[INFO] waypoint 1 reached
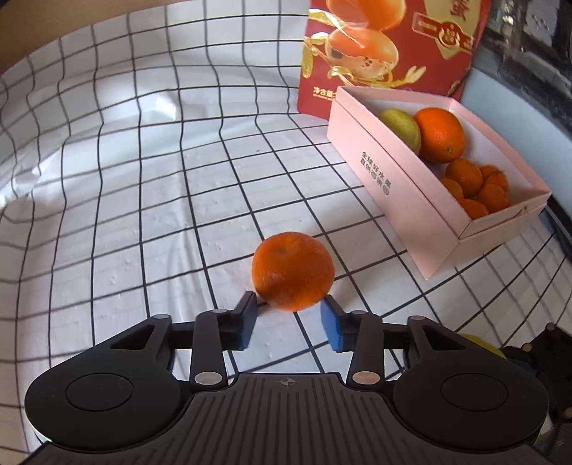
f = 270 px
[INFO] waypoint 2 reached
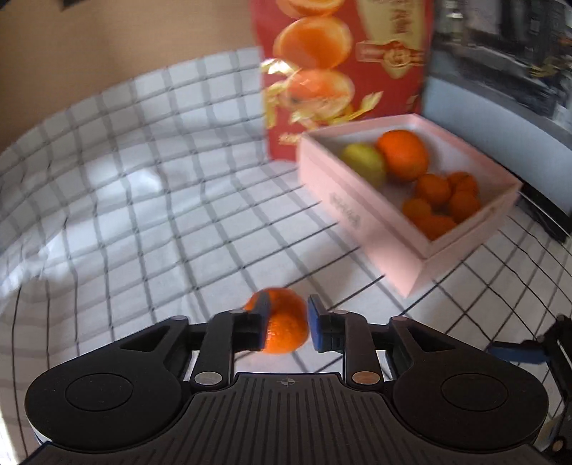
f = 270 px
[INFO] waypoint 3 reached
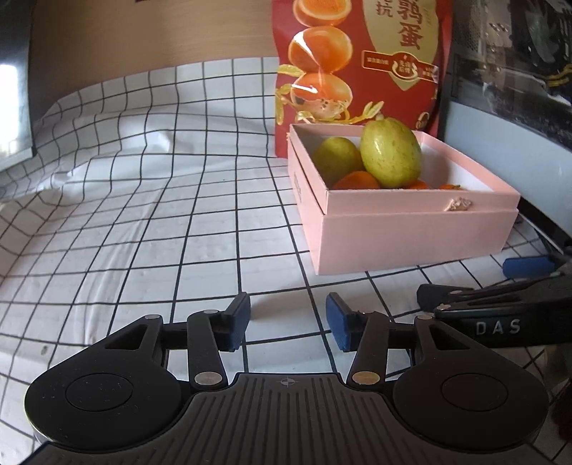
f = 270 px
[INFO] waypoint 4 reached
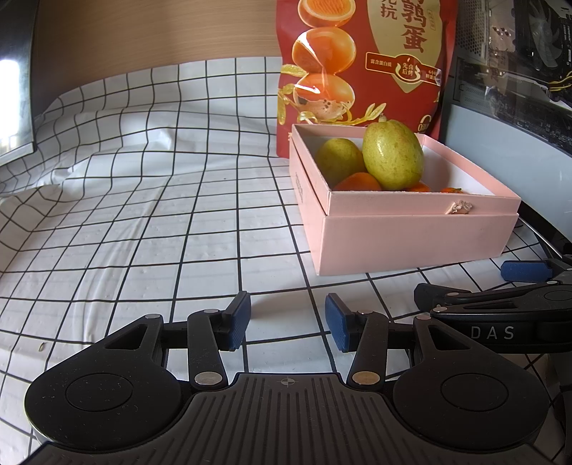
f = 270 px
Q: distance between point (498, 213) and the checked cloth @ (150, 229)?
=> 32.5 centimeters
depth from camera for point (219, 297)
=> 17.5 centimeters
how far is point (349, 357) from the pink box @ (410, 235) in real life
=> 9.7 centimeters
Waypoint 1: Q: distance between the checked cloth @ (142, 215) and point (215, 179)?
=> 7.5 centimeters
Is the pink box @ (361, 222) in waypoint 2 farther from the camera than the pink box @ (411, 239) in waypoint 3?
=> yes
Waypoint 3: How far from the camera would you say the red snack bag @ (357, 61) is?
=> 28.4 centimeters
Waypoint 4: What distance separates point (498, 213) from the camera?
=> 17.8 centimeters
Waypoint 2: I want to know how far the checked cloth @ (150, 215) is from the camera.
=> 28.5 centimeters
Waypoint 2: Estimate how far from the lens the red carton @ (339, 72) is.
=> 27.6 centimeters
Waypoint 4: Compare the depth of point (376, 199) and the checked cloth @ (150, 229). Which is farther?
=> the checked cloth @ (150, 229)
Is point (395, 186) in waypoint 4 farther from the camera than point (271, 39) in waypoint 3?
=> no
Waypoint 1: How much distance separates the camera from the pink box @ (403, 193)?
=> 19.2 centimeters
